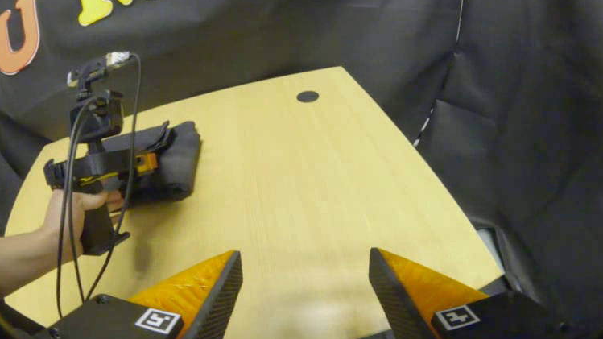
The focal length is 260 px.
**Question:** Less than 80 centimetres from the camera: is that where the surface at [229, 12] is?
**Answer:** Yep

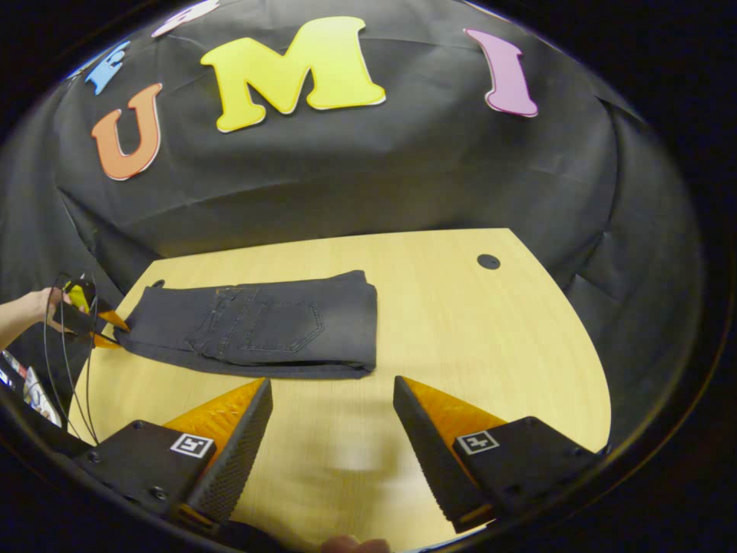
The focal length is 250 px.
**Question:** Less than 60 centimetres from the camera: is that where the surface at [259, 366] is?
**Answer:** Yep

